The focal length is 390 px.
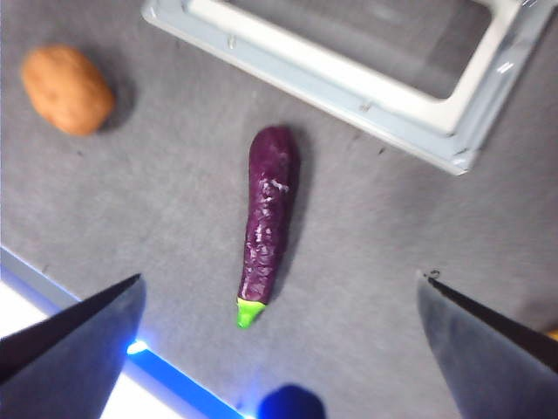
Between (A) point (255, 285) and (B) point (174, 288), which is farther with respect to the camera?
(B) point (174, 288)

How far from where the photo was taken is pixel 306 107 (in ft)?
1.15

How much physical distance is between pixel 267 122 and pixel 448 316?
0.27 meters

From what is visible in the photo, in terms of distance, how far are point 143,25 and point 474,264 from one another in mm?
368

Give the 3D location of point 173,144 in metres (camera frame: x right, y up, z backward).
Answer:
(-0.104, 0.060, -0.366)

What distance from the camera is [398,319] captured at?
12.83 inches

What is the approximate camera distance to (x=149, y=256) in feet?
1.19

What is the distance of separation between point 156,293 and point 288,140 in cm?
18.4

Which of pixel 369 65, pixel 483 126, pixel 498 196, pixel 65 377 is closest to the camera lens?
pixel 65 377

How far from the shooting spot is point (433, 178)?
1.078 ft

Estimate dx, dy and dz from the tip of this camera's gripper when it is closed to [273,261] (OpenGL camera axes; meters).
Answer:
(-0.011, -0.013, -0.192)

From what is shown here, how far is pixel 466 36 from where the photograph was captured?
13.08 inches

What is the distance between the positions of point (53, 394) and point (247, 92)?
312 mm

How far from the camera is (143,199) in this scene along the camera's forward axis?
0.37m

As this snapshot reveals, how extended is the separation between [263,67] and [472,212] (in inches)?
8.08

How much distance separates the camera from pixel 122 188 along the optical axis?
14.61 inches

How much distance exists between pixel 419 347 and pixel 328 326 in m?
0.08

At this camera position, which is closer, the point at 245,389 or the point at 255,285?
the point at 255,285

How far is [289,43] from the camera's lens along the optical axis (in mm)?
310

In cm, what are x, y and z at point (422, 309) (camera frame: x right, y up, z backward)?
(4.4, -3.3, -12.8)

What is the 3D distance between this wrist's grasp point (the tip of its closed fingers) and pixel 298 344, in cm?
23.2

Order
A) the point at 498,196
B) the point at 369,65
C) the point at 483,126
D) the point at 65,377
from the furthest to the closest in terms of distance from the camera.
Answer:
the point at 369,65, the point at 498,196, the point at 483,126, the point at 65,377

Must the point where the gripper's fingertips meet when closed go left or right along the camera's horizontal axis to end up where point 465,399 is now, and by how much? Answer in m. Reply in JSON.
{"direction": "right", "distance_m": 0.047}

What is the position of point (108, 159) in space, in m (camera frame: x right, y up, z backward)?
(-0.169, 0.047, -0.375)

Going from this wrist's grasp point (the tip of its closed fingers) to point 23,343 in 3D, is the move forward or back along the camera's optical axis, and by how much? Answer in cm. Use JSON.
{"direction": "back", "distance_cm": 4.0}

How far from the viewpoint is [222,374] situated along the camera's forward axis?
1.138 feet
